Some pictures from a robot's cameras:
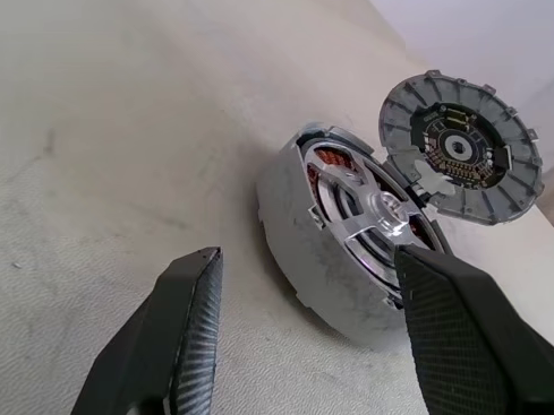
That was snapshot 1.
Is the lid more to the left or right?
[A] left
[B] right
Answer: B
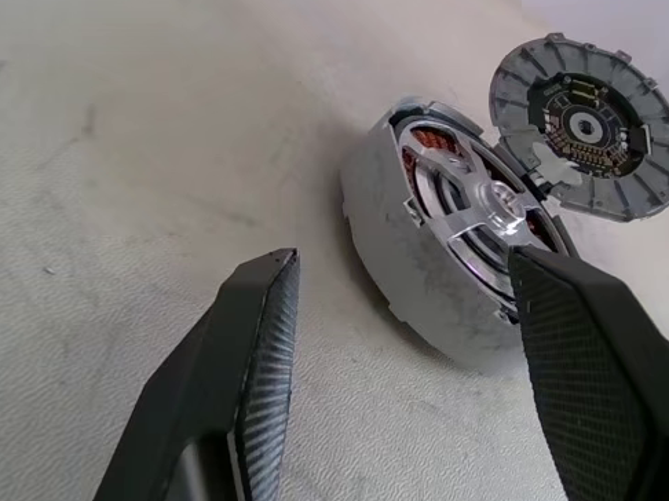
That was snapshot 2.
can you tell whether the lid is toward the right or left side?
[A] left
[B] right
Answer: B
